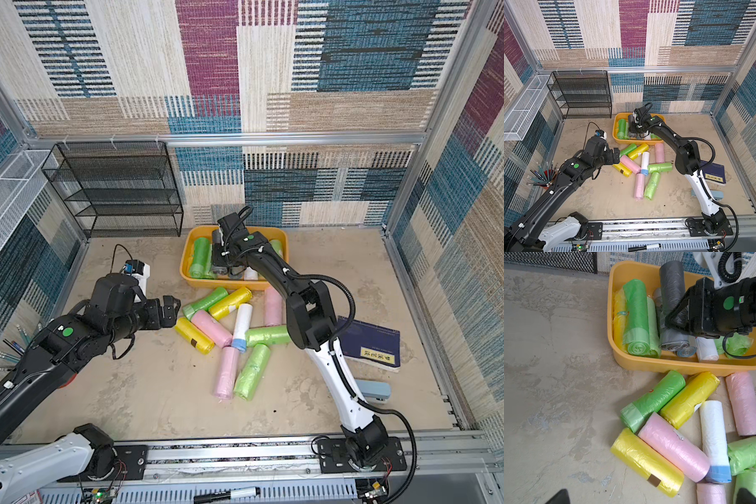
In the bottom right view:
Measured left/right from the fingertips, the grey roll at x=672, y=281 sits 1.4 inches to the right.
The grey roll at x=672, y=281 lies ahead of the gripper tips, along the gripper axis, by 13.0 inches.
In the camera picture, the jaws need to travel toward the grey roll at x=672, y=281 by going up.
